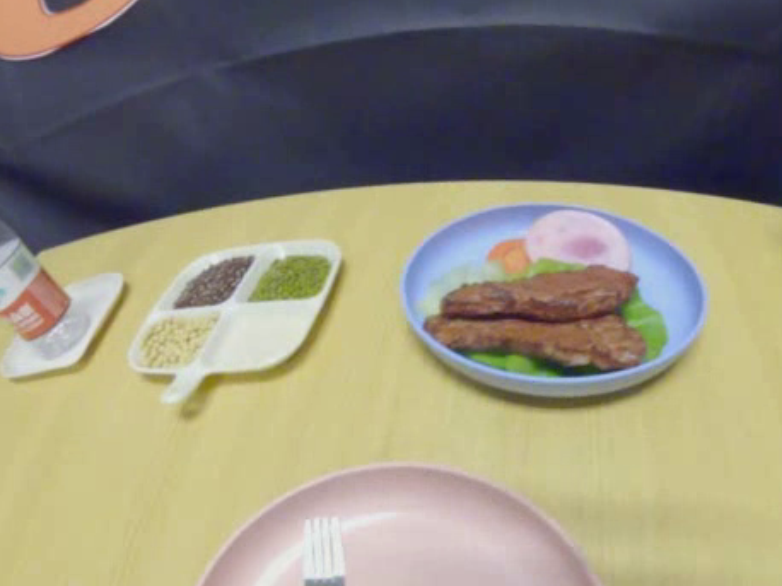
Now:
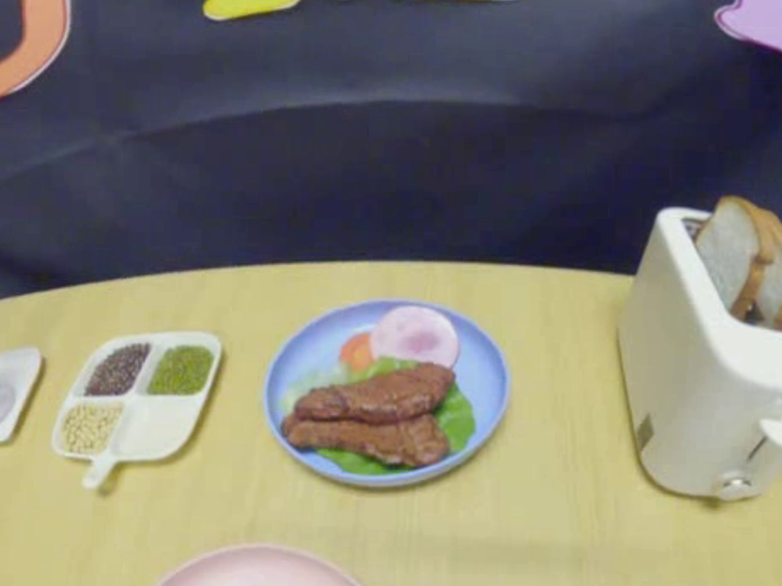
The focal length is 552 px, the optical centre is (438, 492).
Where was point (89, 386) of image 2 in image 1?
[179, 300]
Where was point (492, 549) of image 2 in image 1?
[705, 478]
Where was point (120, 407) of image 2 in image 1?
[215, 317]
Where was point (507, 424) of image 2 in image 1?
[707, 332]
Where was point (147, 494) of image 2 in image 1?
[244, 413]
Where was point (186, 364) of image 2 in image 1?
[298, 272]
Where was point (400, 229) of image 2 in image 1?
[534, 155]
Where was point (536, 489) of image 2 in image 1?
[746, 410]
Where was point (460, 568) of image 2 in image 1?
[668, 500]
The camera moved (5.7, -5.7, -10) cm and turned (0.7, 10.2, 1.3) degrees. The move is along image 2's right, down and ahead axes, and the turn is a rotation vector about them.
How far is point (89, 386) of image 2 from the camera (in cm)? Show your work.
Match in image 1: (179, 300)
Lens distortion: too large to triangulate
Depth by eye ≈ 46.6 cm
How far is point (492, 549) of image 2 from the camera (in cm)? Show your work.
Match in image 1: (705, 478)
Lens distortion: too large to triangulate
Depth by eye ≈ 40.6 cm
